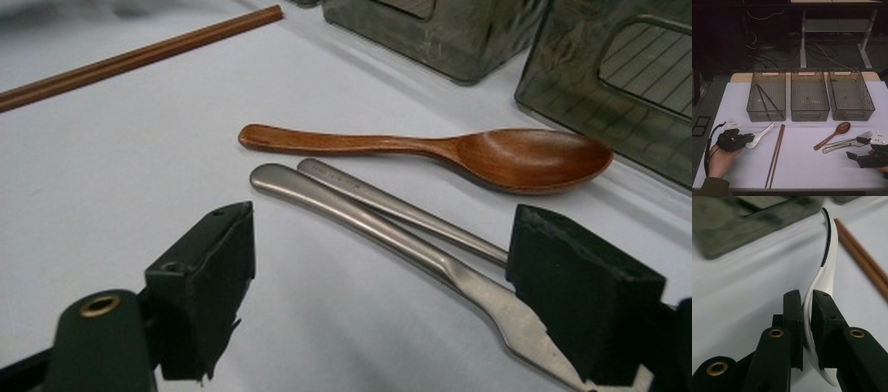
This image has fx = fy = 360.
From the lens, the fork seen at (416, 212) is about 6.3in away.
The scene depth at the surface at (98, 240) is 6.6in.
As for the wooden spoon seen at (441, 152) and the surface at (529, 244), the farther away is the wooden spoon seen at (441, 152).
Looking at the surface at (307, 340) and the surface at (532, 201), the one further back is the surface at (532, 201).
Looking through the camera, the surface at (503, 322) is about 5.0in away.
